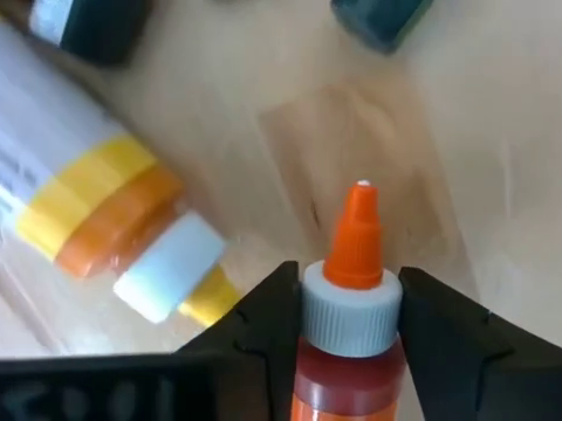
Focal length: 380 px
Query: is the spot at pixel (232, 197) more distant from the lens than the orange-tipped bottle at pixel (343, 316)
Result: Yep
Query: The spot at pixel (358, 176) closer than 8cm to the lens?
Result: Nope
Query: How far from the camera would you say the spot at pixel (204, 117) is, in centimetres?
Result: Roughly 10.8cm
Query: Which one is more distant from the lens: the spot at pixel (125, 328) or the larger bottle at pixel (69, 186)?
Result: The spot at pixel (125, 328)
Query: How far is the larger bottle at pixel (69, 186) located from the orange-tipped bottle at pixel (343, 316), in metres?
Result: Roughly 0.067m
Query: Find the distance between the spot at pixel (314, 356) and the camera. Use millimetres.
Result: Roughly 93mm
